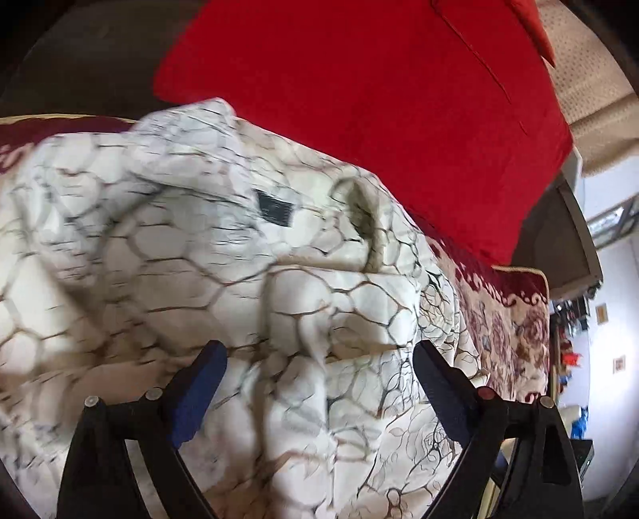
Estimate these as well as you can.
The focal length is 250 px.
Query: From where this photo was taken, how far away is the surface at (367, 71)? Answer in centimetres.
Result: Somewhere near 22.4 cm.
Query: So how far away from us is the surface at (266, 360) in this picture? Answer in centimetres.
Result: Approximately 12.5 cm.
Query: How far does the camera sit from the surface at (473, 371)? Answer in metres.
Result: About 0.235 m.
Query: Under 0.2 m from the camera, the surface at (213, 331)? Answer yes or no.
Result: Yes
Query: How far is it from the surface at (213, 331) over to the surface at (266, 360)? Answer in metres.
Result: Just about 0.033 m.
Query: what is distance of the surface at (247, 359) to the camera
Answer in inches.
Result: Approximately 4.8 in.
